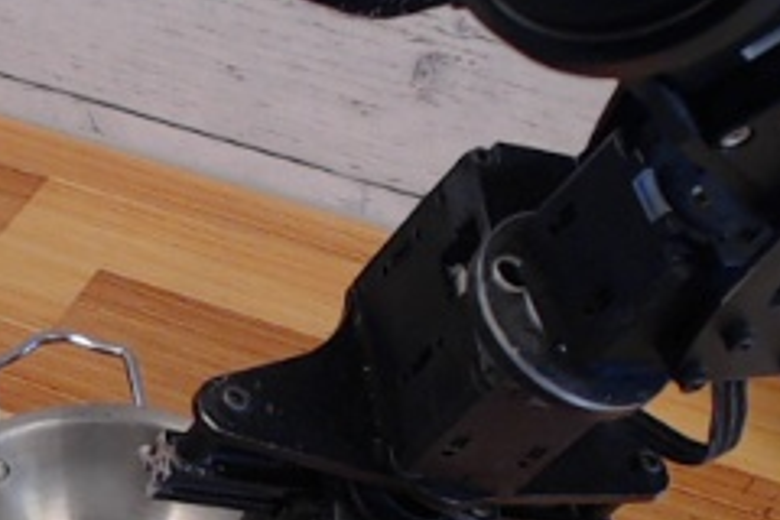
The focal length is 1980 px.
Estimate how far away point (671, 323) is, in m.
0.322
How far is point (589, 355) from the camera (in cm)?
32.6
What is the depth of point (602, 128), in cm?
32.7
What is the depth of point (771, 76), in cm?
25.7
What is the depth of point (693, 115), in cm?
25.9
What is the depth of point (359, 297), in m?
0.384
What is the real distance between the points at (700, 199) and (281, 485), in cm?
10.0
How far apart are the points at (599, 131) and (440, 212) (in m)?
0.041
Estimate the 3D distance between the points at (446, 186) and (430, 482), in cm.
5.4
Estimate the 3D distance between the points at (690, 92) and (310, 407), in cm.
11.4
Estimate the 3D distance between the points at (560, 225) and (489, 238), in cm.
1.6
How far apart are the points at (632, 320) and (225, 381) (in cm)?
7.6
